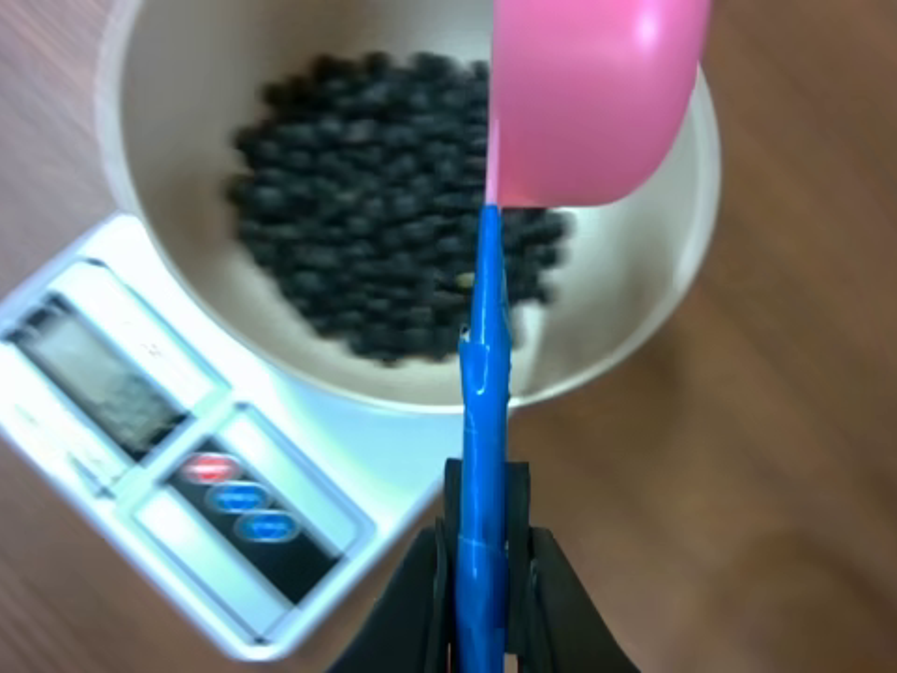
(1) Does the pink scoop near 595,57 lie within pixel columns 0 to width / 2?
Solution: No
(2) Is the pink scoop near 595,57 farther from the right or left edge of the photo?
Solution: Left
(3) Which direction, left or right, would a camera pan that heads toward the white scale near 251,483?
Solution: Left
